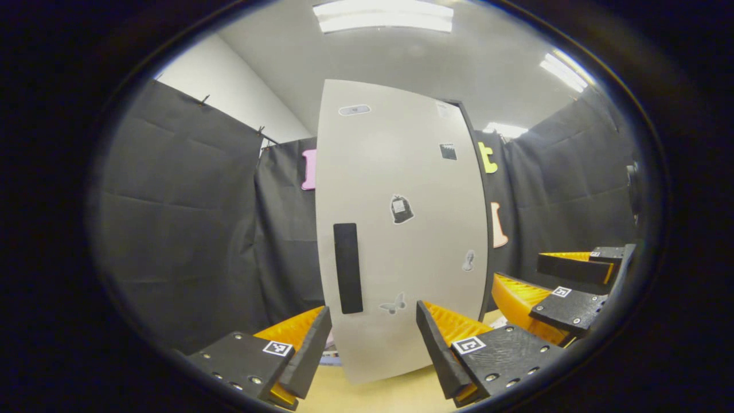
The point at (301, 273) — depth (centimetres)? approximately 95.9 centimetres
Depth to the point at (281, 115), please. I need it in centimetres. approximately 193.3 centimetres
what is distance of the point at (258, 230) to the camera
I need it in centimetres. approximately 101.4 centimetres
